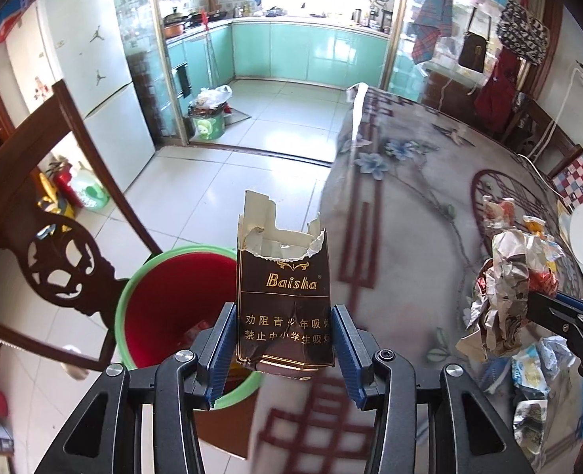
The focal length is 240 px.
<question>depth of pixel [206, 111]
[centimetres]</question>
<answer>142.8 centimetres</answer>
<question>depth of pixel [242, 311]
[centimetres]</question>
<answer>10.8 centimetres</answer>
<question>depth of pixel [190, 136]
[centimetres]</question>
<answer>161.0 centimetres</answer>
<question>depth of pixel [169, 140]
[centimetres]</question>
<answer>157.5 centimetres</answer>
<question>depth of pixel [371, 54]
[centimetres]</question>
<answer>183.9 centimetres</answer>
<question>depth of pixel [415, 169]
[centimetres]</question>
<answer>37.4 centimetres</answer>
